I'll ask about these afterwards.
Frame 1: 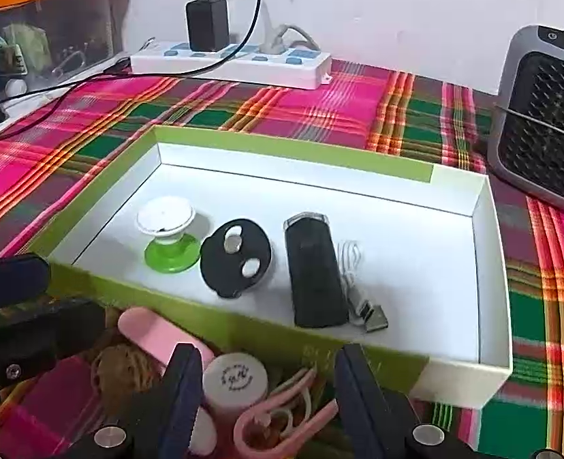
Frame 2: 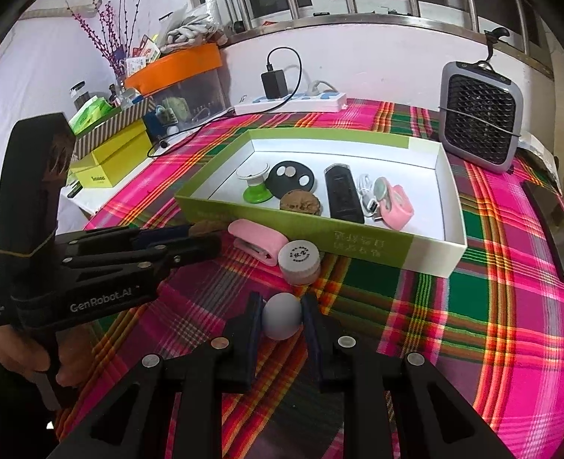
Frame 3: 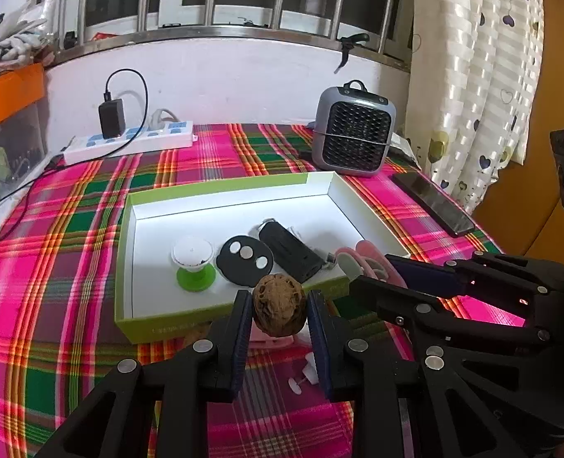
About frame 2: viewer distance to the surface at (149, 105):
407 mm
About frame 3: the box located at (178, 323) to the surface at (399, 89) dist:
719 mm
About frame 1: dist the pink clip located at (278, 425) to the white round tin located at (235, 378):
26 mm
